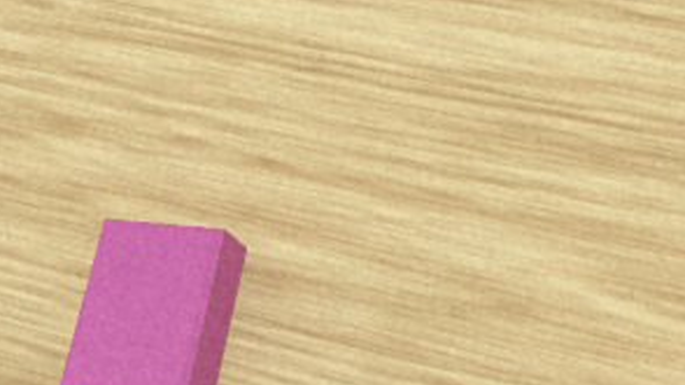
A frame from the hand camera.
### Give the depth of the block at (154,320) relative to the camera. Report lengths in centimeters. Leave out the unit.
19.6

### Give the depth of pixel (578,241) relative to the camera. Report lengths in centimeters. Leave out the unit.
19.3

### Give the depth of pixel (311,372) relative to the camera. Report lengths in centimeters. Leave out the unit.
19.8

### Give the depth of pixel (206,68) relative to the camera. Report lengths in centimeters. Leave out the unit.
23.2

